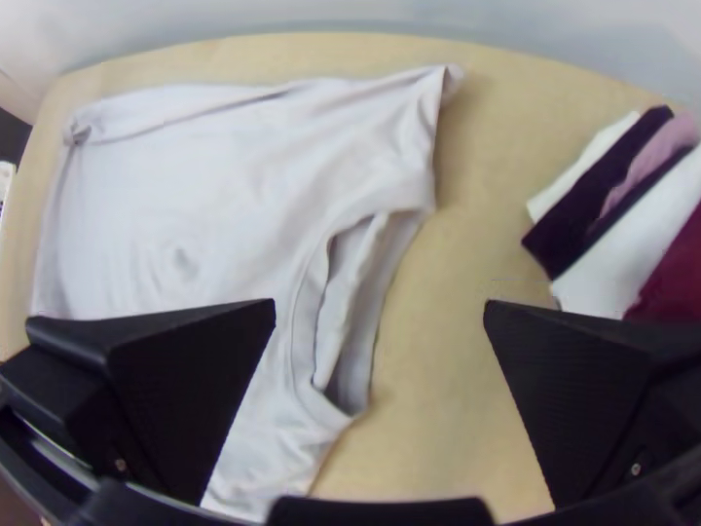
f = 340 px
[request] I'd like the distance from the camera to the point at (x=342, y=339). A rough figure will do.
[reply] I'd say 27 centimetres.
[request] I'd like the distance from the camera to the point at (x=193, y=323). A rough figure will do.
[reply] I'd say 7 centimetres.
[request] I'd like the distance from the camera to the point at (x=396, y=240). A rough figure will do.
[reply] I'd say 27 centimetres.
[request] I'd like the distance from the camera to the point at (x=387, y=162). A rough figure will do.
[reply] I'd say 27 centimetres.
[request] I'd like the distance from the camera to the point at (x=319, y=453). A rough figure will do.
[reply] I'd say 26 centimetres.
